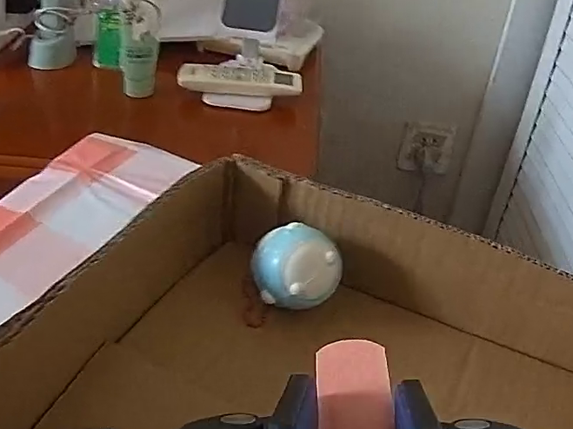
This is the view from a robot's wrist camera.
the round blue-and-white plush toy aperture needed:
5 cm
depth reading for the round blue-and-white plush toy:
33 cm
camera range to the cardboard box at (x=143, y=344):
32 cm
